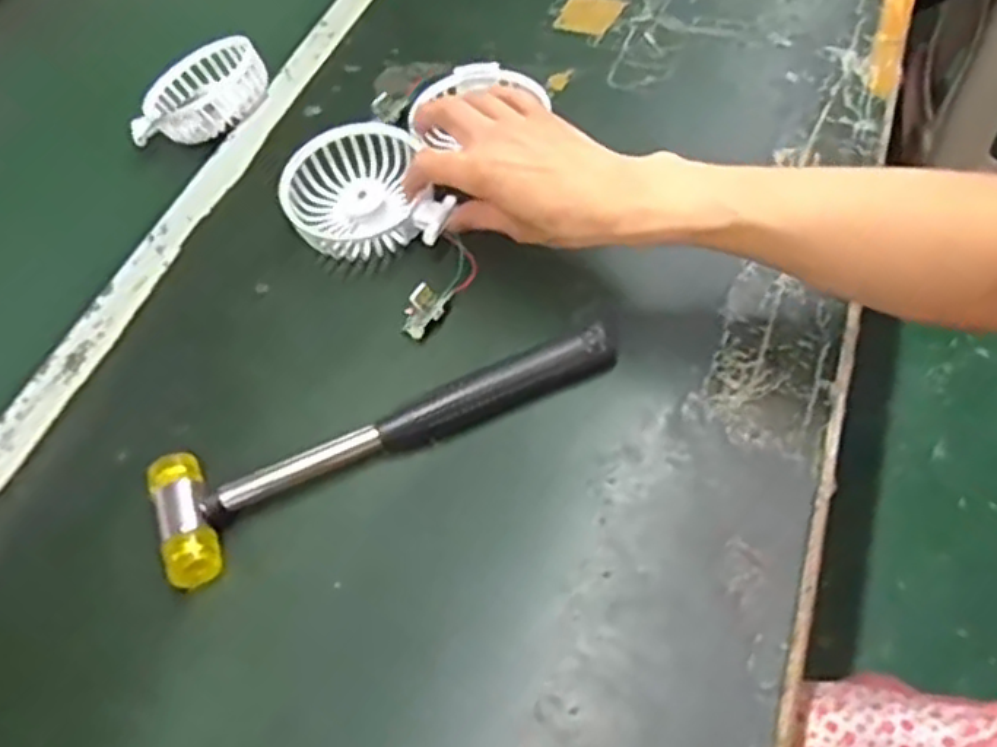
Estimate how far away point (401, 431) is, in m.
0.446
